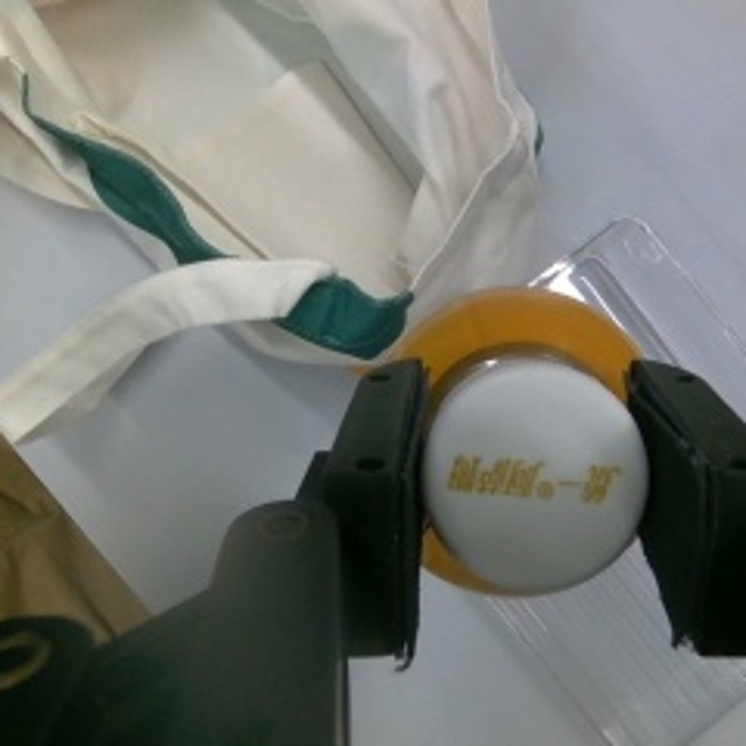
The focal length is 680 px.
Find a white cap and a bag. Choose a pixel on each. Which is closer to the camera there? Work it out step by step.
White cap: at (536, 458), depth ≈ 8.7 cm
Bag: at (296, 135), depth ≈ 37.1 cm
Comparison: 8.7 < 37.1
Answer: white cap
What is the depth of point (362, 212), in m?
0.374
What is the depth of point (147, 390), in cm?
37.3
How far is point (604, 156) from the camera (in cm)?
37.7
